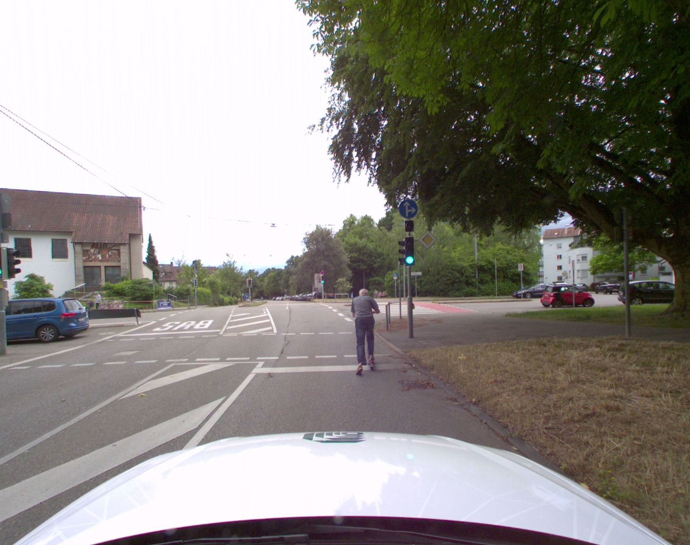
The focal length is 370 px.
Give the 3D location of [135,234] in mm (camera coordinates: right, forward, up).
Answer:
(-25080, 43185, 4484)

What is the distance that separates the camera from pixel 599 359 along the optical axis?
5814 millimetres

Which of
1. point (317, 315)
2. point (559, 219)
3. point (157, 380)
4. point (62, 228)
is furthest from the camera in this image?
point (62, 228)

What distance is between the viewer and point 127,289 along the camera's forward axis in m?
34.2

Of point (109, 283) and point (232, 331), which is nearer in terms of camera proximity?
point (232, 331)

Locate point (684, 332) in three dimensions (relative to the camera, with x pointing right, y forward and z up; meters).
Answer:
(8.26, 9.35, -1.47)

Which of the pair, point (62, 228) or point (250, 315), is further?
point (62, 228)

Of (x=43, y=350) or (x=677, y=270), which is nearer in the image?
(x=43, y=350)

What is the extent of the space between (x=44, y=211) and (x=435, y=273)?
45770 mm

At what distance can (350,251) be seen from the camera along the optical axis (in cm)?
6154

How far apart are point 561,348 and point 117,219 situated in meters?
49.8

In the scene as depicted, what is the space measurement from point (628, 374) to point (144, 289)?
36.8 m

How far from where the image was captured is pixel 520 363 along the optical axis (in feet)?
19.3

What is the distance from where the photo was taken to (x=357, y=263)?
199 feet

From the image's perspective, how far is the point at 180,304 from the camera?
4182 cm

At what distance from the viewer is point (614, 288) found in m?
46.3

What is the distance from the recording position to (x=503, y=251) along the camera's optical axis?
4376cm

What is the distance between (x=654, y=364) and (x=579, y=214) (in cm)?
1117

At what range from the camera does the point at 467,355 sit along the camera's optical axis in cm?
682

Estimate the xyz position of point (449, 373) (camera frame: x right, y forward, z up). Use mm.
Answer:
(1656, 5917, -1608)

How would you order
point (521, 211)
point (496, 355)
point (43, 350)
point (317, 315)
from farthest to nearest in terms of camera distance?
1. point (317, 315)
2. point (521, 211)
3. point (43, 350)
4. point (496, 355)

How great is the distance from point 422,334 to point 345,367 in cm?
533

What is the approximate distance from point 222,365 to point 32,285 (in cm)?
3018
